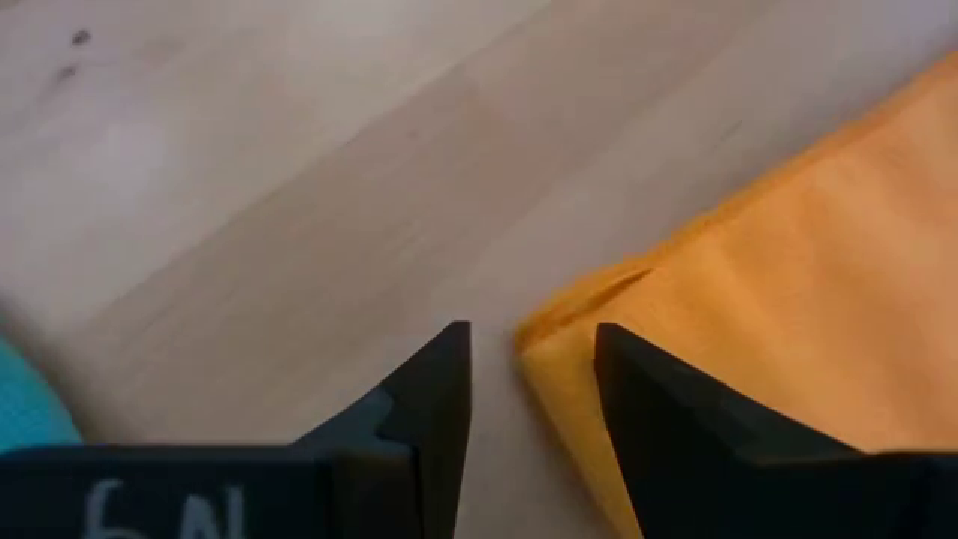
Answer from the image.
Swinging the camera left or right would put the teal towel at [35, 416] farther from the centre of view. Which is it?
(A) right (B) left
(A)
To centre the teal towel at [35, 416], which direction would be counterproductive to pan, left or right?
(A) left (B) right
(B)
